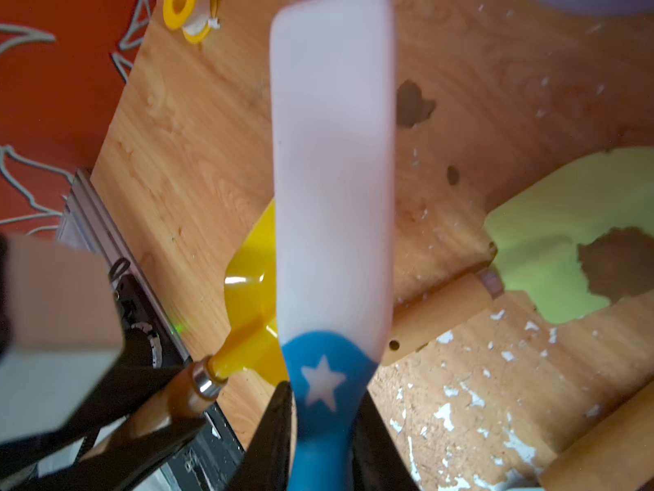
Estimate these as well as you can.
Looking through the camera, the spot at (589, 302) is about 16.0 cm away.
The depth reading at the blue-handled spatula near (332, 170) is 7.2 cm.
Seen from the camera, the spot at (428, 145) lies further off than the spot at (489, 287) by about 3.0 cm.
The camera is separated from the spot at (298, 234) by 7.5 cm.
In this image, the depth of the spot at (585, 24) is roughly 16.0 cm.
